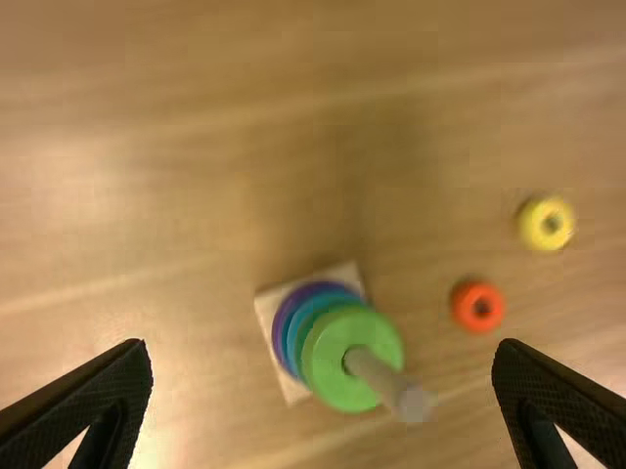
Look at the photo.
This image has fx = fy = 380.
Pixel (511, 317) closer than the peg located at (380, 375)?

No

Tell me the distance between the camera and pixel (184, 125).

The camera depth at pixel (184, 125) is 30.8 cm.

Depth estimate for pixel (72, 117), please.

The estimated depth of pixel (72, 117) from the camera is 29.3 cm.

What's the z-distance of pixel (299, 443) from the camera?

The estimated depth of pixel (299, 443) from the camera is 29.9 cm.

